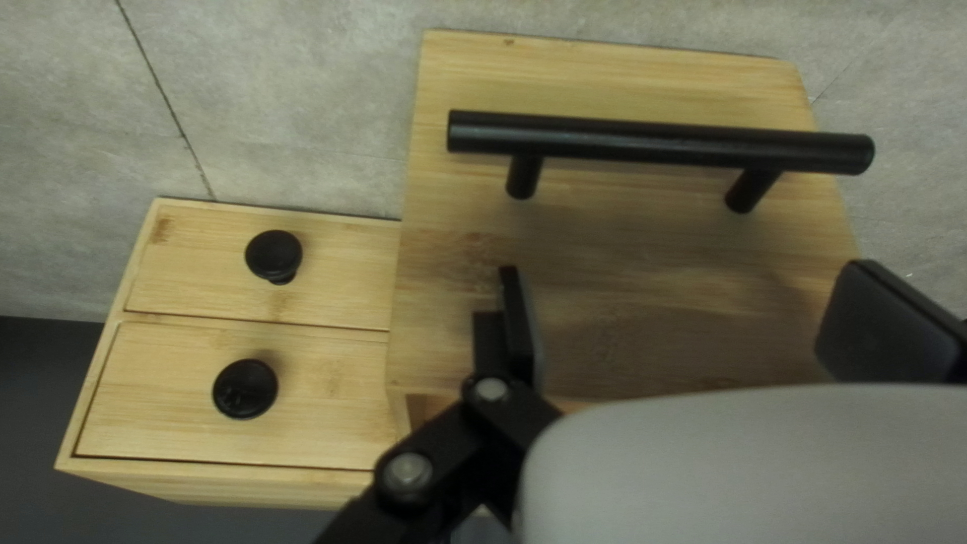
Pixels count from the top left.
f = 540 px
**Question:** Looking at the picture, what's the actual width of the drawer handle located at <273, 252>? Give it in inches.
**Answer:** It's about 1.3 inches across.

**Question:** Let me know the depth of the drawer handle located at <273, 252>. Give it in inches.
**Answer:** 12.5 inches or so.

